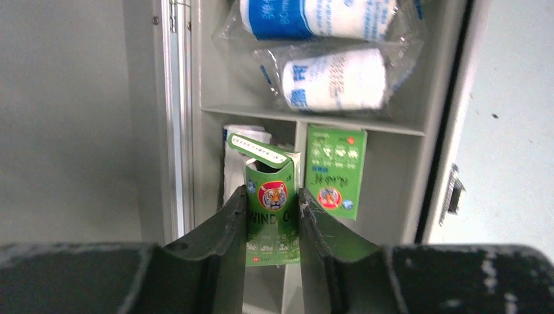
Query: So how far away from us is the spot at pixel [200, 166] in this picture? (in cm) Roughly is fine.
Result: 20
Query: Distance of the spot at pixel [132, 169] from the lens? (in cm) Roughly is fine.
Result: 21
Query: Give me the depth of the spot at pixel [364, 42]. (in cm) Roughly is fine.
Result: 15
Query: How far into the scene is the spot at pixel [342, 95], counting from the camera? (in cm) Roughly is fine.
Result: 15
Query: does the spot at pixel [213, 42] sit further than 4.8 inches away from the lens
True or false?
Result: True
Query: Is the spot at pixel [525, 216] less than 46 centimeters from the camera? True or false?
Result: True
